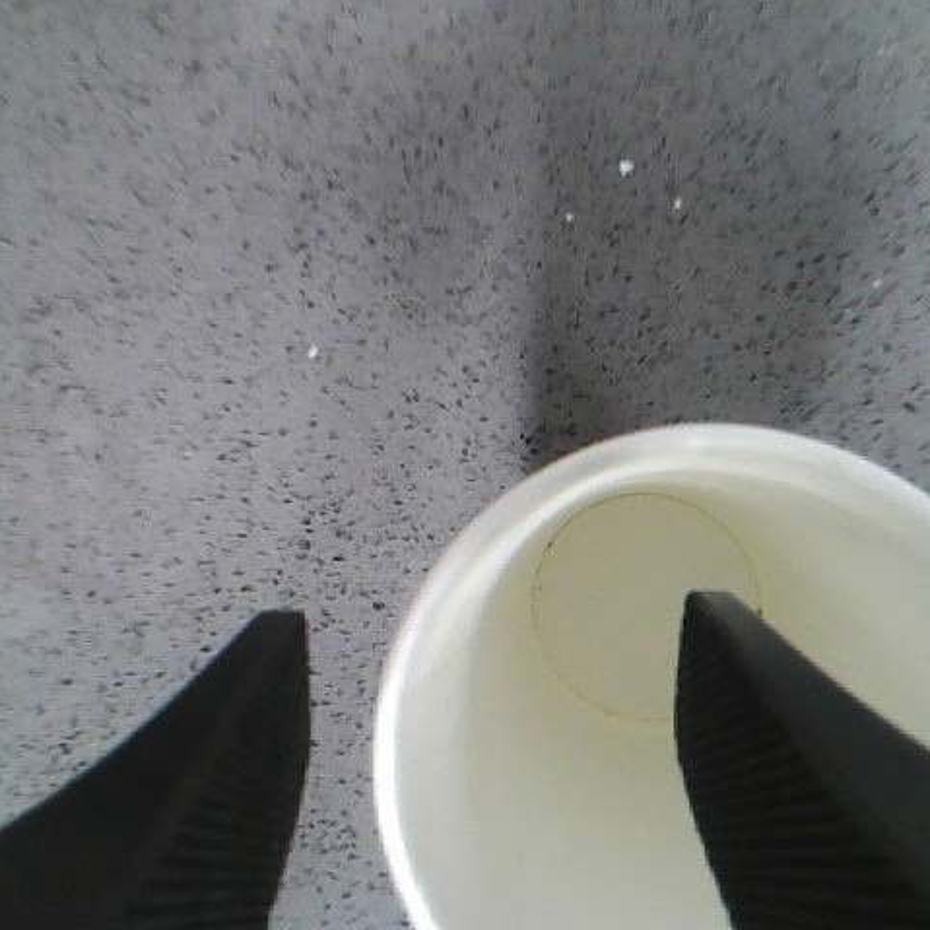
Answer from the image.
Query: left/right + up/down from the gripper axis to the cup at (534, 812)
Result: 0.8 centimetres to the right, then 5.5 centimetres down
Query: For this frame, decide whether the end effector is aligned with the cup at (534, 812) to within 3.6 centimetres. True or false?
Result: false
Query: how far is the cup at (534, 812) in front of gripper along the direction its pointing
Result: 3.2 centimetres
